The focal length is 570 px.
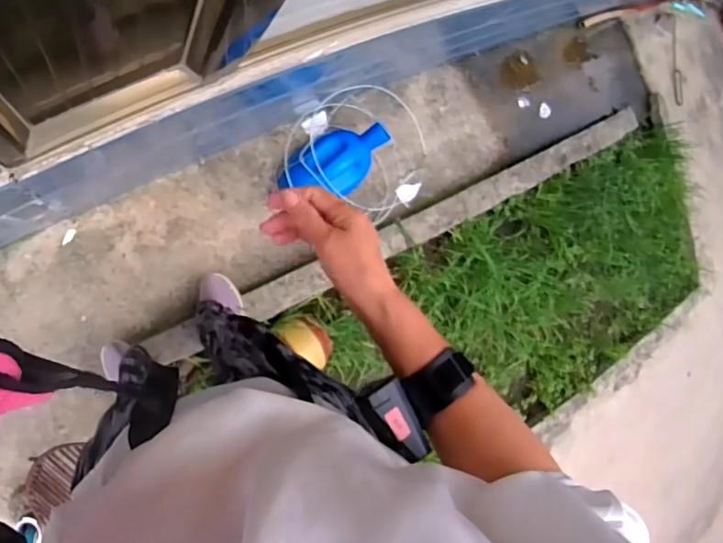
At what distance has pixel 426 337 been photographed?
17.28 inches

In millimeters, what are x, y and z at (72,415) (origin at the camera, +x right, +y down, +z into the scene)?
(-701, 364, 1234)

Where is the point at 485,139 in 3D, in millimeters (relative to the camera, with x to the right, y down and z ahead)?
(390, -378, 1637)

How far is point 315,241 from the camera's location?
0.46 m

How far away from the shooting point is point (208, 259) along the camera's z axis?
4.446 feet

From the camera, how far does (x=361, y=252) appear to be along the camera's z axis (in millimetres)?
444

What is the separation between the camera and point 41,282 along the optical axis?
1.20 meters

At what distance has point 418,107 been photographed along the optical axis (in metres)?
1.54

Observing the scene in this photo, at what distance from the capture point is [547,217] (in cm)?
170.8

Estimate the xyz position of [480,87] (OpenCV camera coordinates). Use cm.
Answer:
(39.5, -53.7, 164.3)

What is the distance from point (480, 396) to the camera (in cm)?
42.3

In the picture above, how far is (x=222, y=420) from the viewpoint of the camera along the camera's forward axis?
36.4 cm
